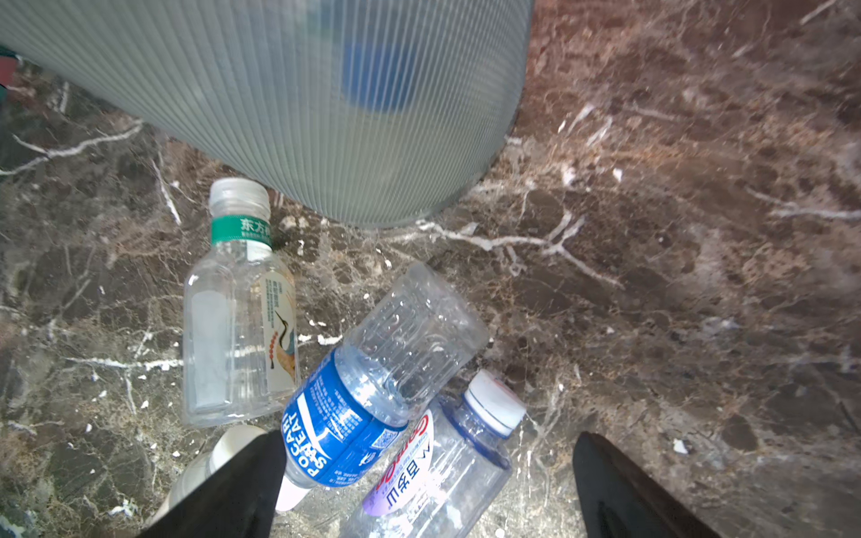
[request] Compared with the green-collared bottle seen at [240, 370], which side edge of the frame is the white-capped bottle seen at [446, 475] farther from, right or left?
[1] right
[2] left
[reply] [2] left
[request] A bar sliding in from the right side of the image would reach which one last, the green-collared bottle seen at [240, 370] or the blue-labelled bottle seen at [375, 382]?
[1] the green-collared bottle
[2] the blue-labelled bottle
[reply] [1] the green-collared bottle
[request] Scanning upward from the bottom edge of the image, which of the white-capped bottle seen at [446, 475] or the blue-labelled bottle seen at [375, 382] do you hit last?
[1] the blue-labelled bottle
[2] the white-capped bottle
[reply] [1] the blue-labelled bottle
